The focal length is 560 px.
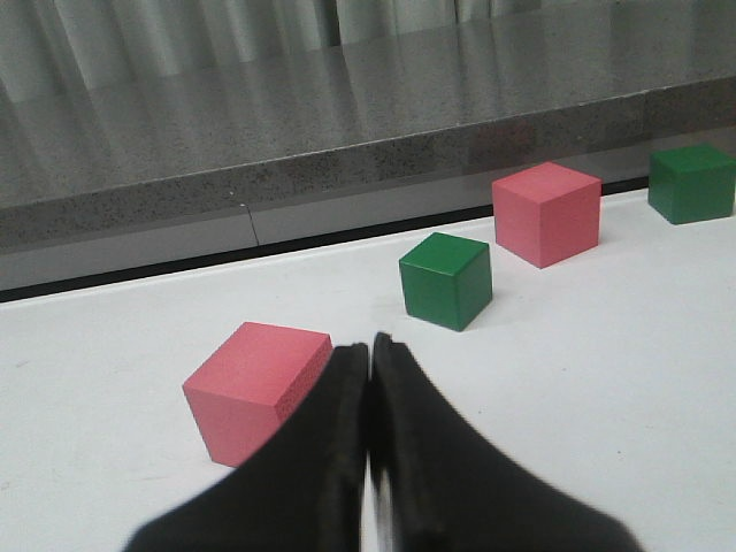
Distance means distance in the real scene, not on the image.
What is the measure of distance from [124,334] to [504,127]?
37.5cm

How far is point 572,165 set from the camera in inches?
20.83

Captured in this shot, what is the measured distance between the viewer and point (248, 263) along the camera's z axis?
1.798 feet

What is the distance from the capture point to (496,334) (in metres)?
0.397

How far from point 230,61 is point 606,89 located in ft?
2.637

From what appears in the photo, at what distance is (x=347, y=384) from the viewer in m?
0.101

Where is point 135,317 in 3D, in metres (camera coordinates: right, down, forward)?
(-0.204, 0.059, 0.496)

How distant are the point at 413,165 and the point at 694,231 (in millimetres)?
242

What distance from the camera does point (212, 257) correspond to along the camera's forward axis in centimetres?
56.5

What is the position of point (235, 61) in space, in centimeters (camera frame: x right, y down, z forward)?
(-26.4, -37.3, 111.9)

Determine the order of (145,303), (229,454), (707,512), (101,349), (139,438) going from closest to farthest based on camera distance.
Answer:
(707,512)
(229,454)
(139,438)
(101,349)
(145,303)

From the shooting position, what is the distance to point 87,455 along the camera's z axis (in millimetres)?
357

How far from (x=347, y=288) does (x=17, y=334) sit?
11.73 inches

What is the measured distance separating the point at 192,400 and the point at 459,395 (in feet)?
0.518

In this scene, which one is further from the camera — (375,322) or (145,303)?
(145,303)

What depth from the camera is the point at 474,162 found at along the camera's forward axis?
20.58 inches

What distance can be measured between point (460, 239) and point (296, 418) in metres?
0.345

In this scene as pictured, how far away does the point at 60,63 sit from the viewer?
1118mm

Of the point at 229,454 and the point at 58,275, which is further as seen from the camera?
the point at 58,275

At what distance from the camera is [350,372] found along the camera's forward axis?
10.7cm

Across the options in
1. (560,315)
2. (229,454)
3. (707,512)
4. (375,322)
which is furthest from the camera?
(375,322)

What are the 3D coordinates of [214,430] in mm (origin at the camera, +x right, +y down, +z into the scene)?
(-86, 100, 316)
